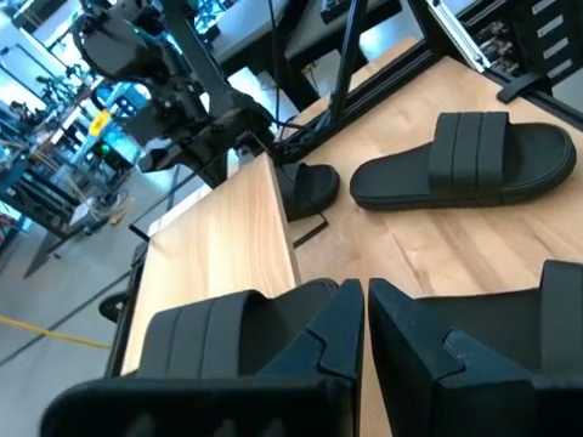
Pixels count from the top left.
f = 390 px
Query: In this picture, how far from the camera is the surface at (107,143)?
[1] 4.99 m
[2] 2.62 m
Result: 1
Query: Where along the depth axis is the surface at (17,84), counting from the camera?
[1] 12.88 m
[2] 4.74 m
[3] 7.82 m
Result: 2
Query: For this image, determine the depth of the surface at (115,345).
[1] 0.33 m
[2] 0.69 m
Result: 2
